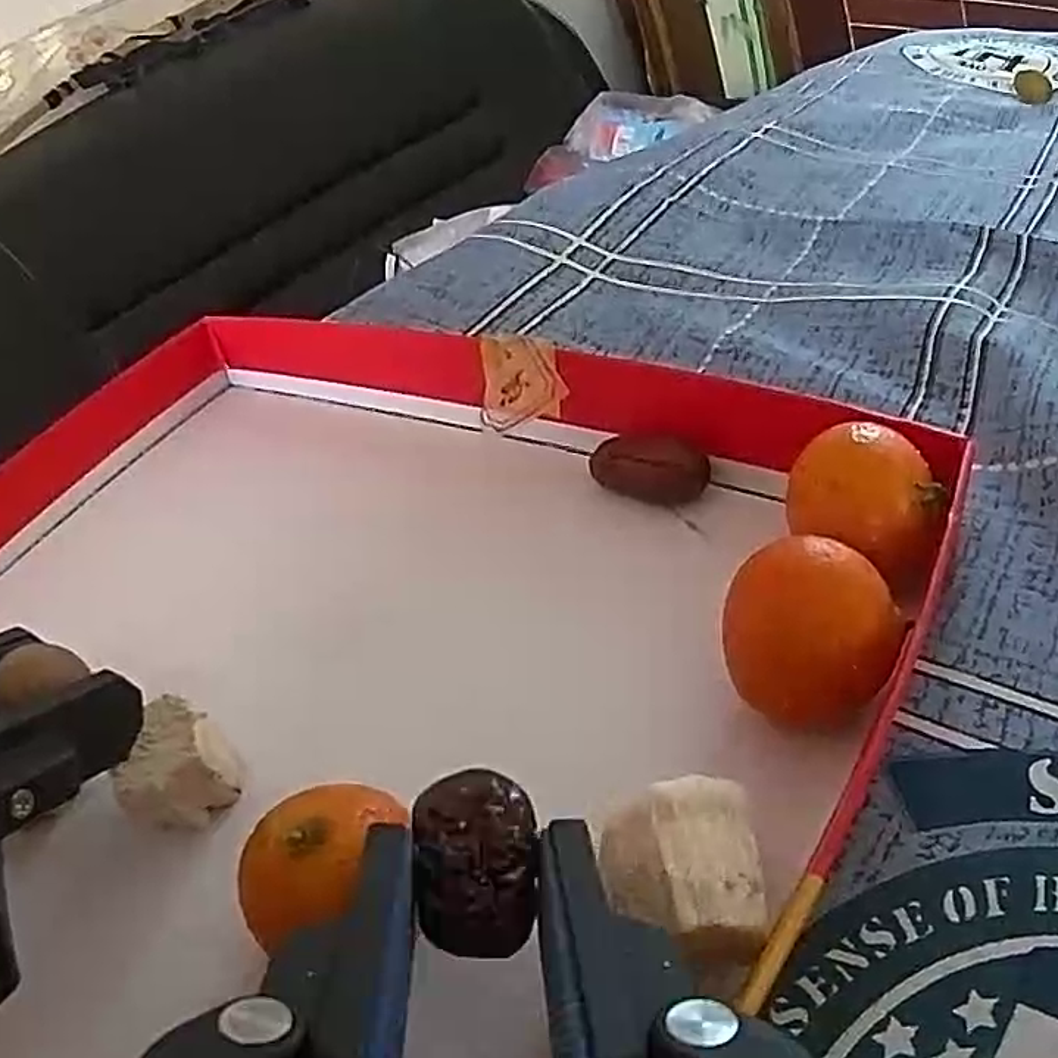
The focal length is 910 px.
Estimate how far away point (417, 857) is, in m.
0.117
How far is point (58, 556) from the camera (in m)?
0.266
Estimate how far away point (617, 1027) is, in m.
0.079
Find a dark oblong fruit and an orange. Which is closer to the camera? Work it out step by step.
Dark oblong fruit: at (474, 820), depth ≈ 11.8 cm
Orange: at (810, 606), depth ≈ 14.7 cm
Compare the depths: 11.8 < 14.7
Closer: dark oblong fruit
